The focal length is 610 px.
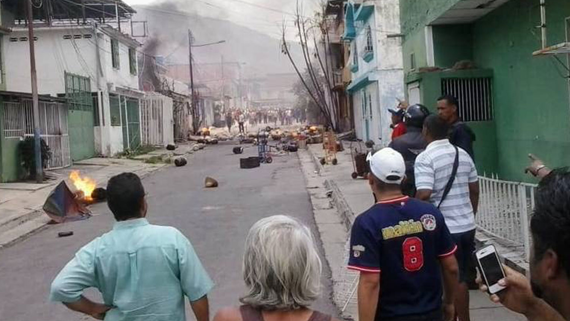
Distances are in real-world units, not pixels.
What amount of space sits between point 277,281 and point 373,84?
933 inches

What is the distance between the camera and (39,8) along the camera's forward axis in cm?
2971

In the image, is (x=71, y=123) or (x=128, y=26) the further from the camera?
(x=128, y=26)

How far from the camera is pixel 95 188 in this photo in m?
14.6

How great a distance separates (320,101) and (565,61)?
29928 millimetres

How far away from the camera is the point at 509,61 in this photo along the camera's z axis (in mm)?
10150

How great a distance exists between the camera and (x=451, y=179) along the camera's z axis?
4.35 metres

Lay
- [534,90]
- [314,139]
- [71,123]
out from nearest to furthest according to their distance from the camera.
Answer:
[534,90], [71,123], [314,139]

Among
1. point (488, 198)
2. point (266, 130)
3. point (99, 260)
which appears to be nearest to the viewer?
point (99, 260)

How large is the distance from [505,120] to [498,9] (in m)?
1.93

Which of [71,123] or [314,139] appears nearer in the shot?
[71,123]

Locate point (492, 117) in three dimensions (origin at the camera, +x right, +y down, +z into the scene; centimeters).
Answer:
(385, -80, 1124)

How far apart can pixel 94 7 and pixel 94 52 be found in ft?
20.8

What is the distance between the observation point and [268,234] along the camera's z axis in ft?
6.88

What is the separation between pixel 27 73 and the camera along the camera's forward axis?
2648 centimetres

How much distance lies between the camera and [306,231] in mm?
2190

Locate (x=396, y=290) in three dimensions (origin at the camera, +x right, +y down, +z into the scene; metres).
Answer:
(0.55, 0.64, 3.00)

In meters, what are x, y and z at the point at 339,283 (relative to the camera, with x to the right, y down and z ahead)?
(0.58, 1.32, 6.54)

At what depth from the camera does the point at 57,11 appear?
3088 cm

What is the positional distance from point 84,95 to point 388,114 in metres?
12.3

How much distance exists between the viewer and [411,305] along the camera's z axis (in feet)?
9.88

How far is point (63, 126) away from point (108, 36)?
805 cm
